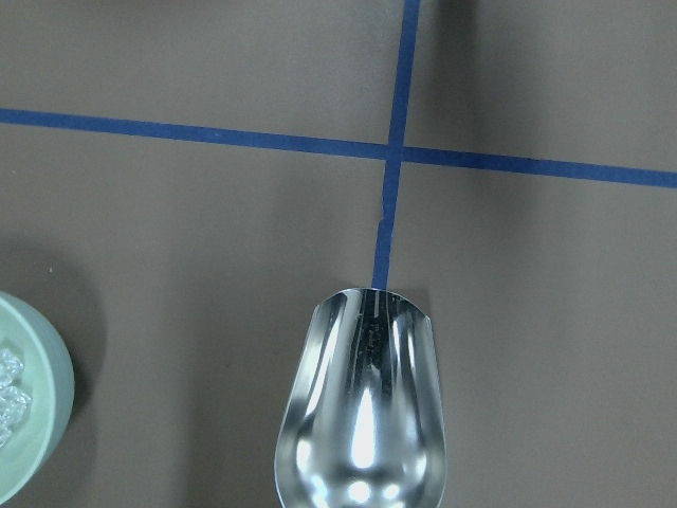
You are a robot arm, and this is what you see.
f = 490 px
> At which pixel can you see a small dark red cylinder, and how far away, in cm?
not found
> Measure the surface at (488, 57) to the surface at (414, 377), straight line. (in cm) Just the number.
21.1
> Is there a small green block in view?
no
> Find an empty metal scoop. Give the pixel, then the depth in cm.
(360, 413), 28.7cm
